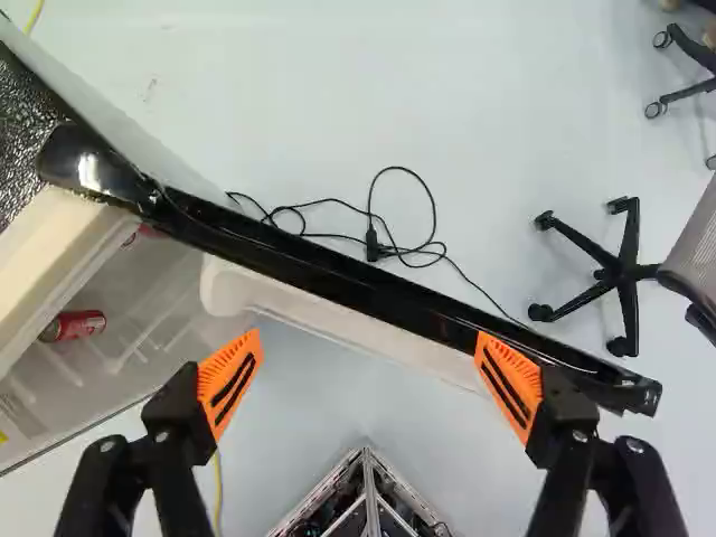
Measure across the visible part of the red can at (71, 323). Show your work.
Actual size ~ 5.4 cm
Endpoints: (70, 311), (73, 339)
Size in the image = sqrt((73 - 70)**2 + (339 - 311)**2) = 28 px
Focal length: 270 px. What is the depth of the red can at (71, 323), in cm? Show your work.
Distance = focal length * actual size / size in the image = 270 * 5.4 / 28 = 52.1 cm
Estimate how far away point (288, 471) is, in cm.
96.1
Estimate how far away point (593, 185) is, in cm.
112.2
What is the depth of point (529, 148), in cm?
111.0
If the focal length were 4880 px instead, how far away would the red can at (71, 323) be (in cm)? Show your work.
Distance = focal length * actual size / size in the image = 4880 * 5.4 / 28 = 941.1 cm
